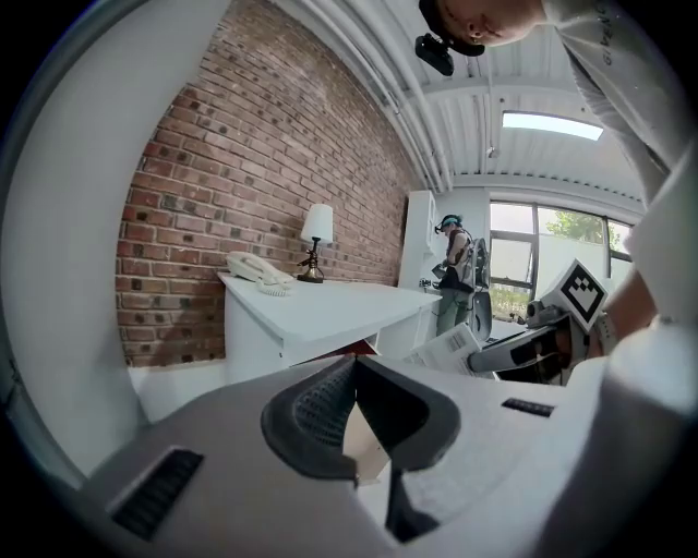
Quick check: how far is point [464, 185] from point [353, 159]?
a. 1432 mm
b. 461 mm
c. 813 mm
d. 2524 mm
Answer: d
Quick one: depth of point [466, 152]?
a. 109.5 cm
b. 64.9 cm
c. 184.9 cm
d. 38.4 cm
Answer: c
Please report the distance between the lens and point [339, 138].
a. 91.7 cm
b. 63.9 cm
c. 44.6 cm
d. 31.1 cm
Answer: a
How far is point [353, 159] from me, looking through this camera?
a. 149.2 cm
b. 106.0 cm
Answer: b
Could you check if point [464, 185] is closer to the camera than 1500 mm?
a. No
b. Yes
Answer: a
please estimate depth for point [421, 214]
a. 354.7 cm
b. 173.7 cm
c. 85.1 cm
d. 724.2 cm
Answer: b
